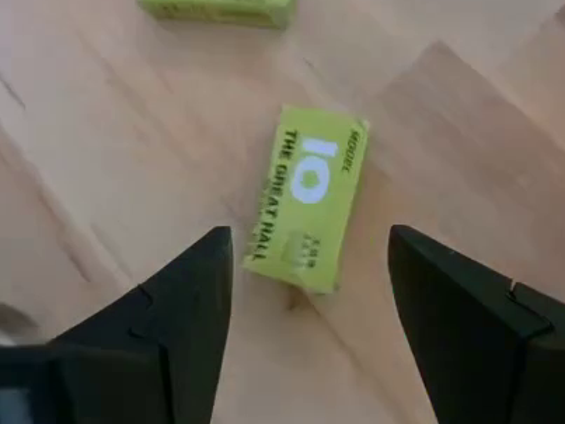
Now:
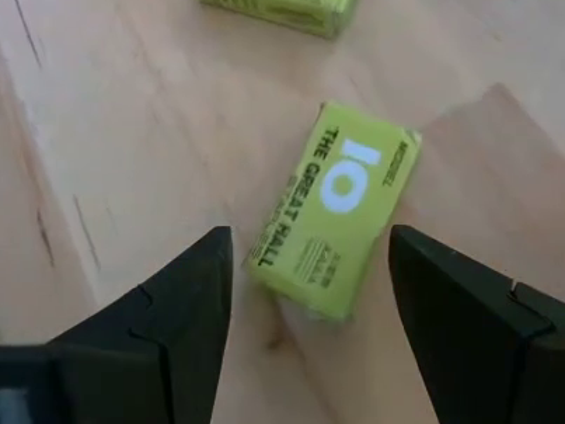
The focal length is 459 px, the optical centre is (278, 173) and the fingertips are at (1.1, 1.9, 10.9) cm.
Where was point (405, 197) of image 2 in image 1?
[373, 162]
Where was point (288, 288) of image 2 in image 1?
[280, 275]
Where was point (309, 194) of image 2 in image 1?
[282, 192]
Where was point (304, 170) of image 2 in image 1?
[275, 172]
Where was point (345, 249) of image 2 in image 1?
[322, 233]
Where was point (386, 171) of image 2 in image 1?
[343, 159]
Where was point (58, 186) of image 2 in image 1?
[75, 215]
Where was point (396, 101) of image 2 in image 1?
[349, 76]
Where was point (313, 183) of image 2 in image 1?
[284, 182]
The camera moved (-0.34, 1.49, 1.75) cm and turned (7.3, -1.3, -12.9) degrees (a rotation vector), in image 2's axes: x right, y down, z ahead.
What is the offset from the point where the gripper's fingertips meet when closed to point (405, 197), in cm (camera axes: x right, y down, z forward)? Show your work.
In image 1: (373, 162)
Lens distortion: small
Without the rotation = (373, 162) rotated by (-7.3, 1.3, 12.9) degrees = (378, 243)
Parallax in y = 243 - 197 = 46 px
Pixels from centre = 243 - 173 = 70 px
Depth = (focal length · move down - pixels from centre · move ahead) / parallax = (459 · 1.49 - 70 · 1.75) / 46 = (683.91 - 122.5) / 46 = 561.41 / 46 = 12.2 cm
Right of the camera = (x - centre x) · depth / focal length = (405 - 278) · 12.2 / 459 = 3.4 cm
Down from the camera = (y - centre y) · depth / focal length = (197 - 173) · 12.2 / 459 = 0.6 cm
Offset = (right, down, depth) - fingertips = (3.4, 0.6, 12.2) - (1.1, 1.9, 10.9) = (2.3, -1.3, 1.3) cm
Between the fingers? no
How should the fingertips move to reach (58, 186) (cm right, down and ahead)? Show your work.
In image 1: (75, 215)
Lens distortion: small
Without the rotation = (75, 215) rotated by (-7.3, 1.3, 12.9) degrees = (74, 228)
Parallax in y = 228 - 186 = 42 px
Pixels from centre = 228 - 173 = 55 px
Depth = (focal length · move down - pixels from centre · move ahead) / parallax = (459 · 1.49 - 55 · 1.75) / 42 = (683.91 - 96.25) / 42 = 587.66 / 42 = 14.0 cm
Right of the camera = (x - centre x) · depth / focal length = (58 - 278) · 14.0 / 459 = -6.7 cm
Down from the camera = (y - centre y) · depth / focal length = (186 - 173) · 14.0 / 459 = 0.4 cm
Offset = (right, down, depth) - fingertips = (-6.7, 0.4, 14.0) - (1.1, 1.9, 10.9) = (-7.8, -1.5, 3.1) cm
Between the fingers? no
